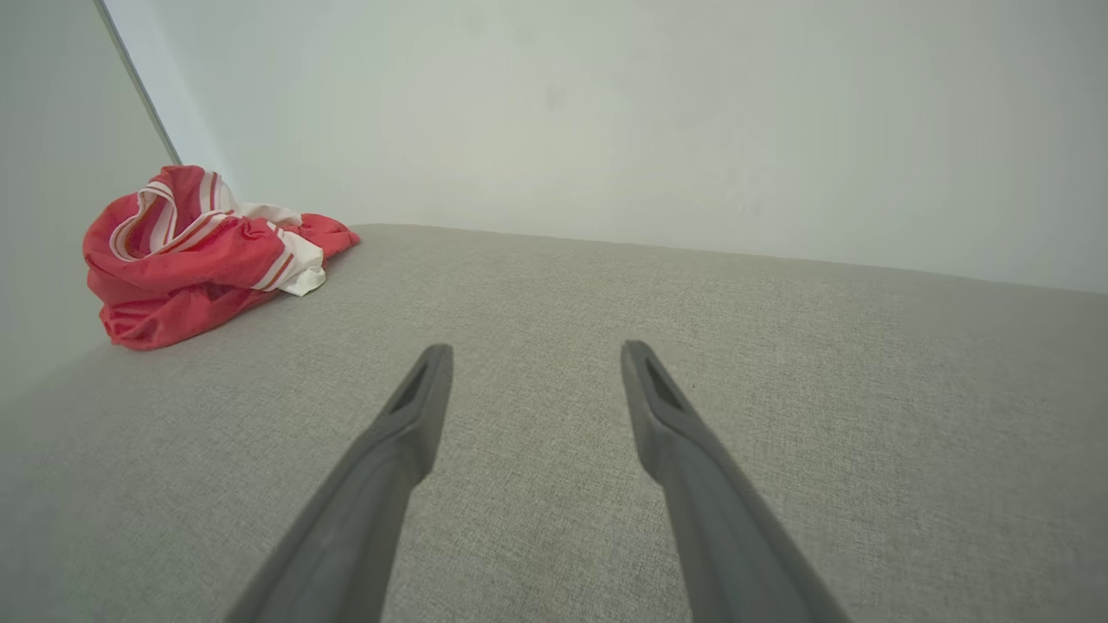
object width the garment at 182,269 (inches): 7.9
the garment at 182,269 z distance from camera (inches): 13.2
